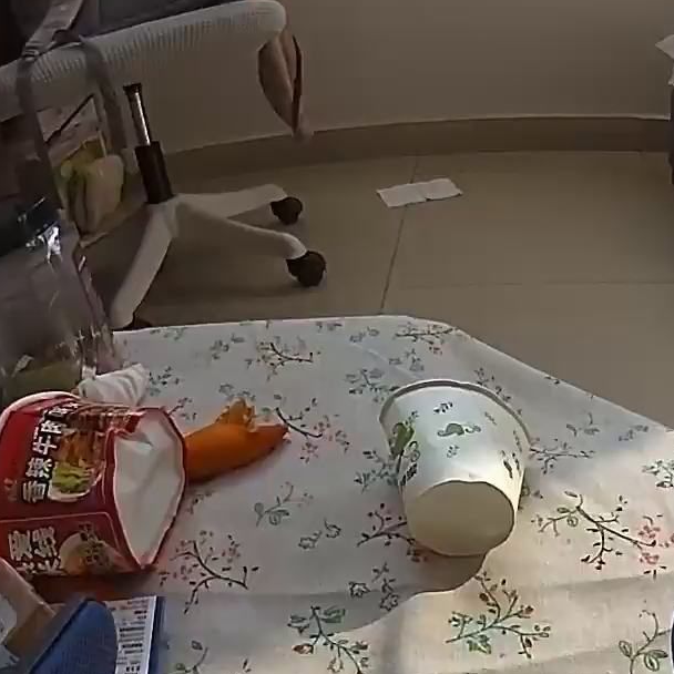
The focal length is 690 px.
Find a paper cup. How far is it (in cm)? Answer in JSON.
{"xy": [456, 440], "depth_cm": 33.1}
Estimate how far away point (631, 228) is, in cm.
124.0
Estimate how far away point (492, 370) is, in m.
0.492
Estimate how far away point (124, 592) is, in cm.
33.8
